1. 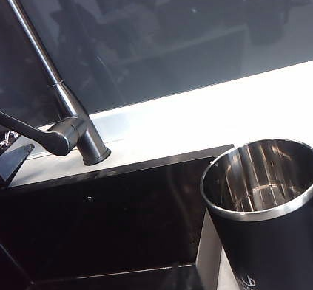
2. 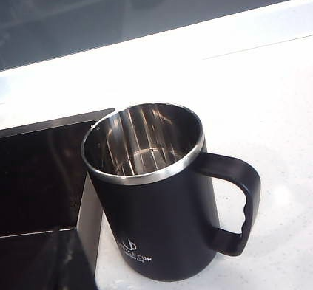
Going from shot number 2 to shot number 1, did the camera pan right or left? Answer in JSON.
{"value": "left"}

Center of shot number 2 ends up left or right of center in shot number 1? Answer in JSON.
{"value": "right"}

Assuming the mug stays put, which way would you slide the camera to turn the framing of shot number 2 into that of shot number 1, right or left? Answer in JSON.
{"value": "left"}

